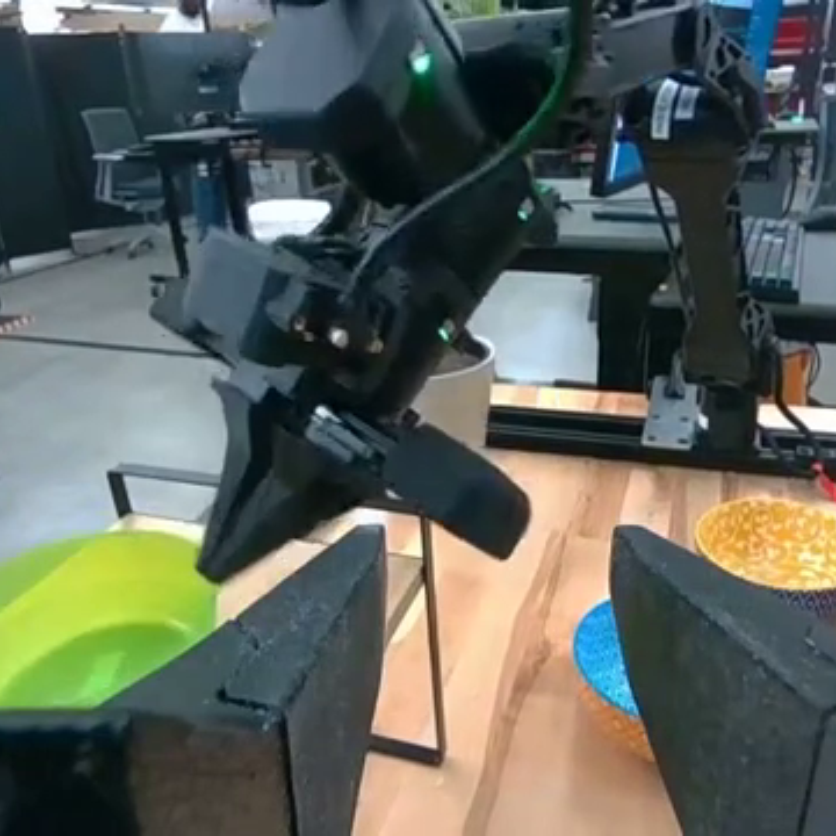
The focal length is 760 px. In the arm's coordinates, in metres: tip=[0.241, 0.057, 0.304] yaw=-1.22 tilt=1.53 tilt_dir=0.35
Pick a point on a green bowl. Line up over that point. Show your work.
Green bowl: at (56, 630)
Where the gripper would land: below the image
Error right in the image ~ -0.190 m
Error up in the image ~ 0.183 m
Image right, in the arm's axes = (cos(yaw), sin(yaw)) = (cos(-1.22), sin(-1.22)) = (0.344, -0.939)
Image up, in the arm's axes = (-sin(yaw), cos(yaw)) = (0.939, 0.344)
Move = error right * image right + error up * image up = -0.190 * (0.344, -0.939) + 0.183 * (0.939, 0.344) = (0.106, 0.241) m
Target = tip + move = (0.241, 0.057) + (0.106, 0.241) = (0.347, 0.298) m
Length of the move = sqrt(0.106**2 + 0.241**2) = 0.263 m
Lined up before moving (within 0.02 m)? 0.263 >= 0.02, so no
